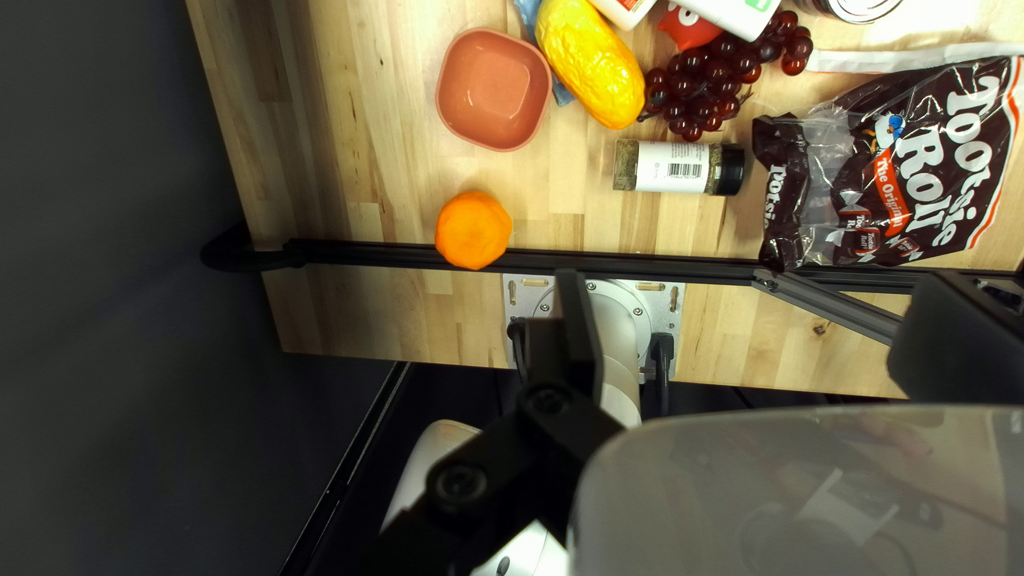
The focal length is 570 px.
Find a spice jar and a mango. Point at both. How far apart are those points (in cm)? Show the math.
Spice jar: at (678, 168), depth: about 47.2 cm
Mango: at (591, 64), depth: about 43.8 cm
Difference across the image: about 10.6 cm
Depth difference = 47.2 - 43.8 = 3.4 cm
Distance = sqrt(difference across the image^2 + depth difference^2) = sqrt(10.6^2 + 3.4^2) = 11.1 cm
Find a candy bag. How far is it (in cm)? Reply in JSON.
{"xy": [908, 161], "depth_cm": 44.4}
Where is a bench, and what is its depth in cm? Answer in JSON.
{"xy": [352, 137], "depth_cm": 55.4}
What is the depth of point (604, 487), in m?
0.071
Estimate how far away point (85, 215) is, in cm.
46.7
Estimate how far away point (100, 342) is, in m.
0.488
